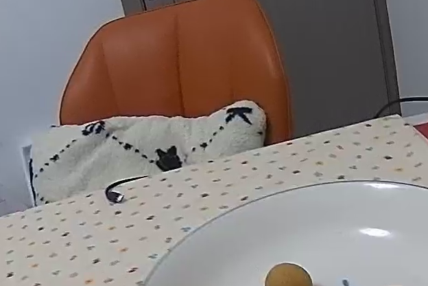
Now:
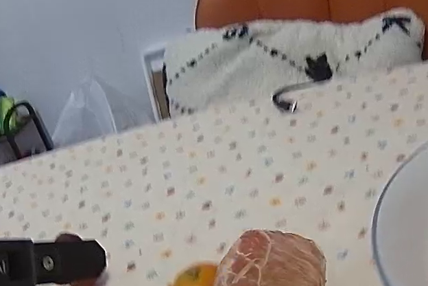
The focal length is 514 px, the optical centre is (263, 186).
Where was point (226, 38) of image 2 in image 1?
[85, 133]
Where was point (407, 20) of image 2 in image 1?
[248, 111]
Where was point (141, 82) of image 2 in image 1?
[20, 174]
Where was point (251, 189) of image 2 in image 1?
[72, 271]
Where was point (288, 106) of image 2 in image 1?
[116, 198]
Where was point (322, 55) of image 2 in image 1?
[172, 147]
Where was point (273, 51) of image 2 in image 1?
[126, 145]
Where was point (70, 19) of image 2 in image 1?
out of view
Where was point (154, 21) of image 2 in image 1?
[32, 114]
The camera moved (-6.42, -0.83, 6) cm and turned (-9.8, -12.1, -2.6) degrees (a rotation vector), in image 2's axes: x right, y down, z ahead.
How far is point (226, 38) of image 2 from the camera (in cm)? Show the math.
Match in image 1: (85, 133)
Lens distortion: too large to triangulate
Depth by eye ≈ 87.0 cm
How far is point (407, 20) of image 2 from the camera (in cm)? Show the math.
Match in image 1: (248, 111)
Lens distortion: too large to triangulate
Depth by eye ≈ 75.5 cm
